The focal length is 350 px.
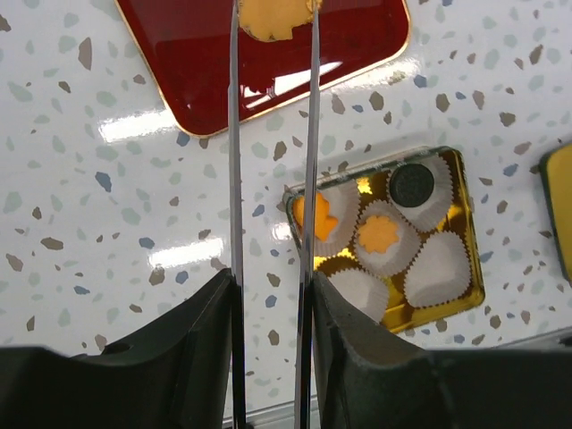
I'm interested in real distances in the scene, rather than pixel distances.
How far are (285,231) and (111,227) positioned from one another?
0.583 feet

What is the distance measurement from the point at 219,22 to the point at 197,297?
297 millimetres

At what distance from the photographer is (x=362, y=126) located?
35.7 centimetres

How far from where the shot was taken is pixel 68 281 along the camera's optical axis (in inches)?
14.12

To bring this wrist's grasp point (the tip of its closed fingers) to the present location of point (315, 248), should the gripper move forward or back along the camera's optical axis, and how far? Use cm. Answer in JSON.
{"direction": "forward", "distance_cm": 21.3}

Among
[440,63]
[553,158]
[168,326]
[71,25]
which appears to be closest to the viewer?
[168,326]

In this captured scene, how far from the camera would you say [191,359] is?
0.08m

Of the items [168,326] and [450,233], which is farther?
[450,233]

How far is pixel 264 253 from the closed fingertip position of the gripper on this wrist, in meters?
0.23

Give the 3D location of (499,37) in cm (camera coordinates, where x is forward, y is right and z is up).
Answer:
(35.2, 21.2, 18.4)

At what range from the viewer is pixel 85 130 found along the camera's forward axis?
12.95 inches

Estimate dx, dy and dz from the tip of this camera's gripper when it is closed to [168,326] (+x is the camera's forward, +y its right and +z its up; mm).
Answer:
(-64, -22, -2)

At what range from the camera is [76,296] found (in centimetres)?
36.3

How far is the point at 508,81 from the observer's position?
36.3 cm

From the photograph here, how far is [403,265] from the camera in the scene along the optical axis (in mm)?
369

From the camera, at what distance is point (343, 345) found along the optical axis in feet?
0.24

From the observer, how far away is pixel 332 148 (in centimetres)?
35.8

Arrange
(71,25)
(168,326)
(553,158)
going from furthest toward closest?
(553,158) → (71,25) → (168,326)

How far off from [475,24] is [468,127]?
0.330ft

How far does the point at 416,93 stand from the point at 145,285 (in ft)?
1.14

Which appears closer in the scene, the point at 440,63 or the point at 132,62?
the point at 132,62

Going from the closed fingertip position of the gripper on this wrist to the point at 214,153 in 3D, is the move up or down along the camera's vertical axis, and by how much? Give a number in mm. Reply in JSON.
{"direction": "up", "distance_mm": 88}

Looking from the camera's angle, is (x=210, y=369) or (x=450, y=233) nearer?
(x=210, y=369)

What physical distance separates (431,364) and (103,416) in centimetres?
4.3

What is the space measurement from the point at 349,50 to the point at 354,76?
0.02m

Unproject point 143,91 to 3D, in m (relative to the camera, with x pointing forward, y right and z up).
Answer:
(0.327, -0.140, 0.119)

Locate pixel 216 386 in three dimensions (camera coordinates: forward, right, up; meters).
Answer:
(0.104, -0.023, -0.051)
